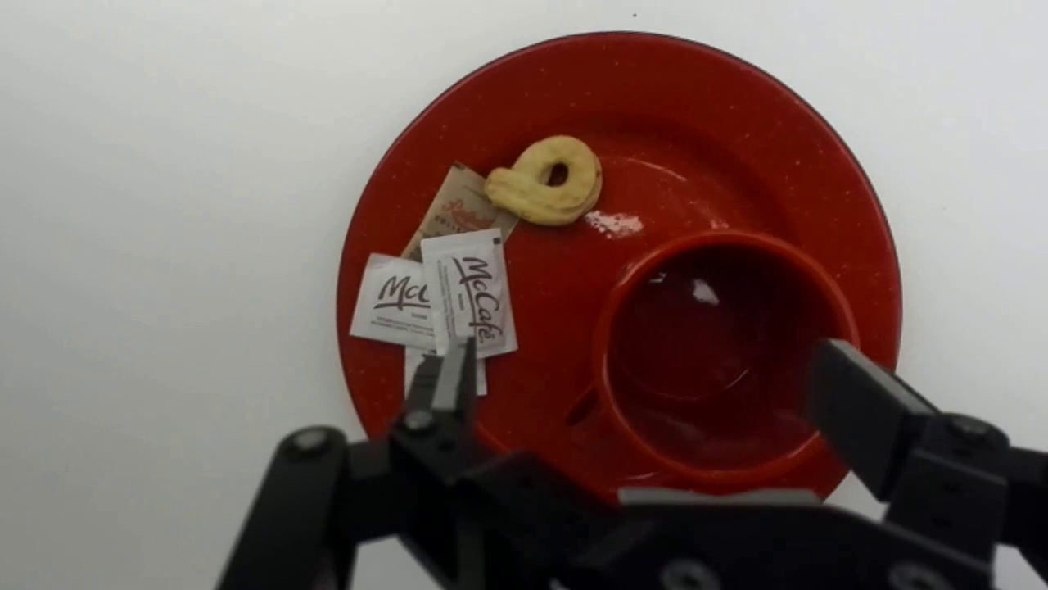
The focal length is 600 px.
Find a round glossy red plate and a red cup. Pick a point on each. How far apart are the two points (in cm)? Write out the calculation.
Round glossy red plate: pixel (722, 154), depth ≈ 28.0 cm
Red cup: pixel (725, 301), depth ≈ 29.4 cm
Offset across the image ≈ 6.9 cm
Depth offset = 29.4 - 28.0 = 1.4 cm
Straight-line distance = √(offset across the image² + depth offset²) = √(6.9² + 1.4²) = 7.0 cm
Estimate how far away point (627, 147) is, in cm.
29.1
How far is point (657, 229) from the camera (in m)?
0.296
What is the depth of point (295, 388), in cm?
33.1
